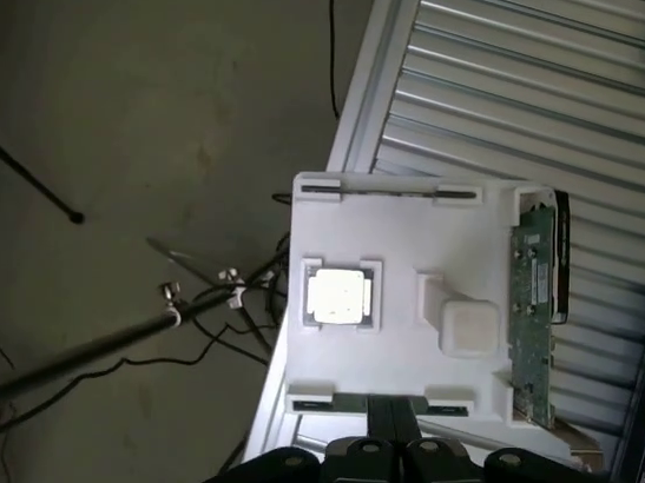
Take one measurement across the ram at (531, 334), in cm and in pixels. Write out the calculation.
True size ≈ 15.1 cm
Endpoints: (530, 422), (533, 206)
Size in the image = √((533 − 530)² + (422 − 206)²) = 216 px
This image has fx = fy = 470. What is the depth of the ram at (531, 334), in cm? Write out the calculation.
Distance from the camera = focal length × true size ÷ size in the image = 470 × 15.1 ÷ 216 = 32.9 cm
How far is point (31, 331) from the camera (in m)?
1.266
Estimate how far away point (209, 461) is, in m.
1.240
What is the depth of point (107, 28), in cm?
129.9
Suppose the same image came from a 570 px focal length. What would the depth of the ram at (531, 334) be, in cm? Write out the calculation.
Distance from the camera = focal length × true size ÷ size in the image = 570 × 15.1 ÷ 216 = 39.8 cm
